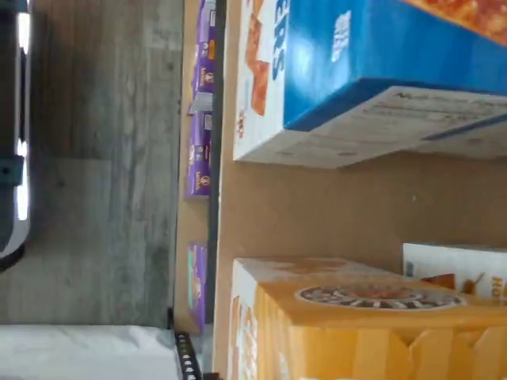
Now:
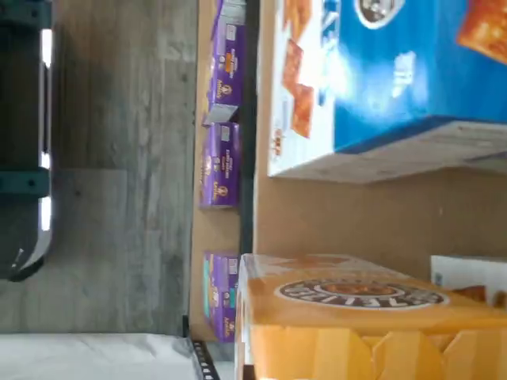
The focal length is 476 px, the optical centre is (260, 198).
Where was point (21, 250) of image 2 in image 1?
out of view
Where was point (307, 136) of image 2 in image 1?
[263, 114]
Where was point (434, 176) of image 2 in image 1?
[408, 162]
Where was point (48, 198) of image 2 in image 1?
[25, 187]
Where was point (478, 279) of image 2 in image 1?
[447, 266]
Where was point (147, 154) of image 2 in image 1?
[132, 144]
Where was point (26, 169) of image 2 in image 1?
[1, 157]
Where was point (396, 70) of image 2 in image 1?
[335, 32]
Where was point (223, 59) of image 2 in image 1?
[206, 46]
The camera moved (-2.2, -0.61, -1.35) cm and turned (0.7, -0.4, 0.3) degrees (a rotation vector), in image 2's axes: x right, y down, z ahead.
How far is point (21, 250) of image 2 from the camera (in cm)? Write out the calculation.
Match in image 1: out of view, so can't triangulate
Depth by eye ≈ 67.2 cm
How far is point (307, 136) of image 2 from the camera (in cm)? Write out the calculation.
Match in image 1: (263, 114)
Lens distortion: small
Corrected for the turn = (263, 114) rotated by (-0.7, 0.4, -0.3) degrees = (266, 120)
Shift in x = 266 − 307 = -41 px
Pixels from centre = 266 − 260 = 6 px
Depth = (focal length × move right − pixels from centre × move ahead) ÷ shift = (476 × (-2.2) − 6 × (-1.35)) ÷ (-41) = (-1047.2 − (-8.1)) ÷ (-41) = -1039.1 ÷ (-41) = 25.3 cm
